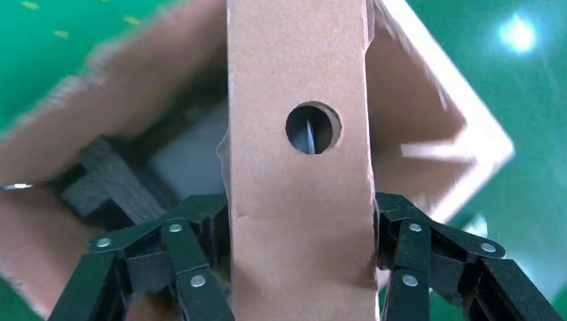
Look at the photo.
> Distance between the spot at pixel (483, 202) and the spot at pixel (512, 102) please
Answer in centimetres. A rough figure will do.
16 centimeters
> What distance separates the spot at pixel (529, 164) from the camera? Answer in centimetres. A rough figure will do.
56 centimeters
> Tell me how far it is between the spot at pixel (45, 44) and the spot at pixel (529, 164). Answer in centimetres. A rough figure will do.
72 centimeters
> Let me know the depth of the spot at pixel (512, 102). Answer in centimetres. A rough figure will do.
55 centimeters
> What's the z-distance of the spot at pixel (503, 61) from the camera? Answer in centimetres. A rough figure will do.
54 centimeters
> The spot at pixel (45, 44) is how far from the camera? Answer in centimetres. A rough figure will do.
43 centimeters
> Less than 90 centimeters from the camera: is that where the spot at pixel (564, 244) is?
yes
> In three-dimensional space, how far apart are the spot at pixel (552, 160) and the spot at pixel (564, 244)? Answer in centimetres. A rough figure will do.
14 centimeters
